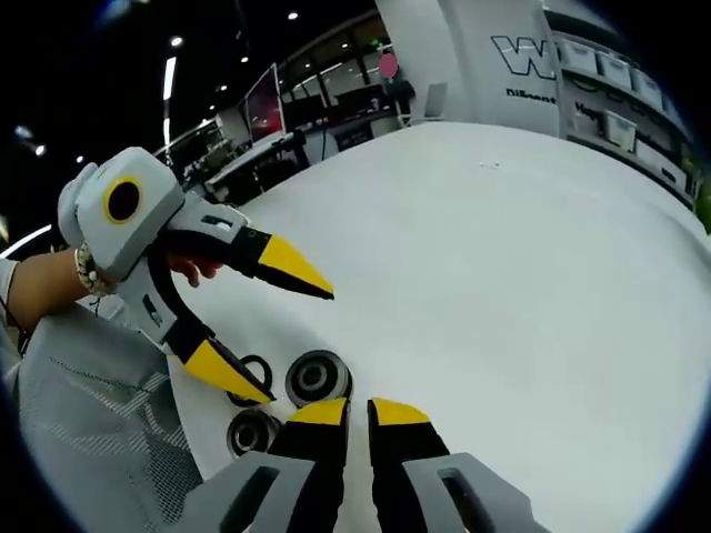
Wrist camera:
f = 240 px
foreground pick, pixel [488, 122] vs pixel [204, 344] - Pixel [204, 344].
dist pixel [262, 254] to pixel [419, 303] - 12.0cm.
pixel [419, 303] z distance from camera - 17.9cm.
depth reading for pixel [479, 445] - 9.5cm.
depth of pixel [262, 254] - 12.9cm.
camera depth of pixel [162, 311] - 10.3cm.
